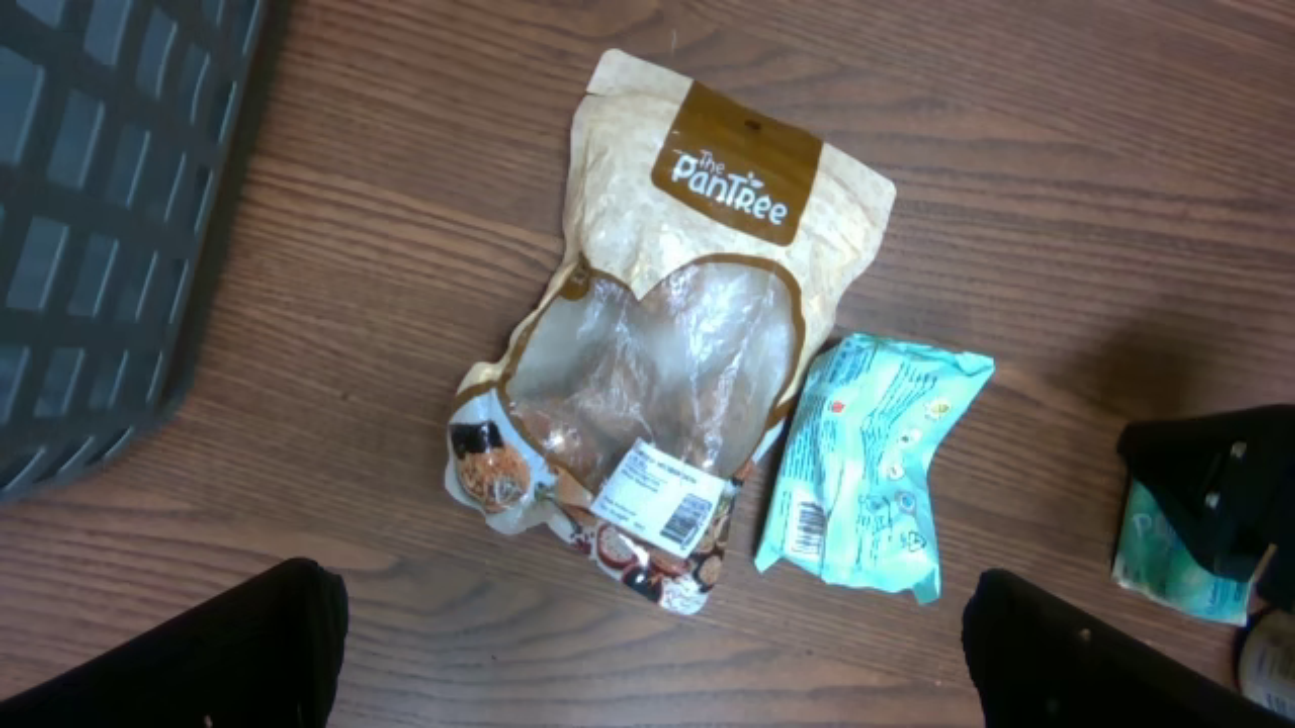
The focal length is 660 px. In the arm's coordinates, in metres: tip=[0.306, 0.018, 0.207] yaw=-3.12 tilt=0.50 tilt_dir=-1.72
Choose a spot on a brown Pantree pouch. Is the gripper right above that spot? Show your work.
Brown Pantree pouch: pixel (614, 425)
Going straight down, the gripper lands at: (605, 462)
Gap right in the picture ≈ 0.002 m
Gap up in the picture ≈ 0.015 m
Picture right, in the arm's axes = (cos(yaw), sin(yaw)) = (cos(-3.12), sin(-3.12)) = (-1.000, -0.022)
Picture up, in the arm's axes = (-sin(yaw), cos(yaw)) = (0.022, -1.000)
Move = gap right × picture right + gap up × picture up = 0.002 × (-1.000, -0.022) + 0.015 × (0.022, -1.000) = (-0.002, -0.015) m
New position = tip + move = (0.306, 0.018) + (-0.002, -0.015) = (0.304, 0.003) m
Distance to move = √((-0.002)² + (-0.015)²) = 0.015 m
Lined up (within 0.02 m)? 0.015 < 0.02, so yes
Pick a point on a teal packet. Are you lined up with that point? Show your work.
Teal packet: pixel (893, 387)
Going straight down, the gripper lands at: (605, 462)
Gap right in the picture ≈ 0.124 m
Gap up in the picture ≈ 0.032 m
Picture right, in the arm's axes = (cos(yaw), sin(yaw)) = (cos(-3.12), sin(-3.12)) = (-1.000, -0.022)
Picture up, in the arm's axes = (-sin(yaw), cos(yaw)) = (0.022, -1.000)
Move = gap right × picture right + gap up × picture up = 0.124 × (-1.000, -0.022) + 0.032 × (0.022, -1.000) = (-0.123, -0.035) m
New position = tip + move = (0.306, 0.018) + (-0.123, -0.035) = (0.183, -0.017) m
Distance to move = √((-0.123)² + (-0.035)²) = 0.128 m
Lined up (within 0.02 m)? 0.128 ≥ 0.02, so no
